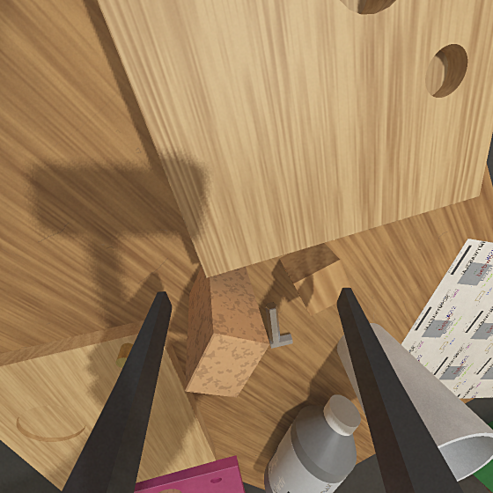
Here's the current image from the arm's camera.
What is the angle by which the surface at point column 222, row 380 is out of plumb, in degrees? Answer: 90°
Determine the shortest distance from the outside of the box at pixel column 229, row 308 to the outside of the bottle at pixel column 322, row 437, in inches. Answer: 5.6 inches
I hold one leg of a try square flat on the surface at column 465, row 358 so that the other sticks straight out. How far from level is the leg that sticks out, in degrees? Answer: 90°
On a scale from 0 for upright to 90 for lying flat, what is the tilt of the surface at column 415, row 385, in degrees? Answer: 6°
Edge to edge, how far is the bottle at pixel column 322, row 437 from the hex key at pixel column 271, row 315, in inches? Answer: 3.0 inches
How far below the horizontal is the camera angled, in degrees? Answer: 61°
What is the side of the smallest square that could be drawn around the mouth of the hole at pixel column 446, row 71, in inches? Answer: 0.8 inches
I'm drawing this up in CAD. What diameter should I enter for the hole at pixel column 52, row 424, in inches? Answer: 1.9 inches
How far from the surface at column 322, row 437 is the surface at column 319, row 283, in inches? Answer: 6.7 inches
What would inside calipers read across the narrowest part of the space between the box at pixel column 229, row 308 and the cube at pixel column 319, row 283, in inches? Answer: 1.0 inches
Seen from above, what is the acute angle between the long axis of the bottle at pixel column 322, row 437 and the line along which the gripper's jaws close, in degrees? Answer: 70°
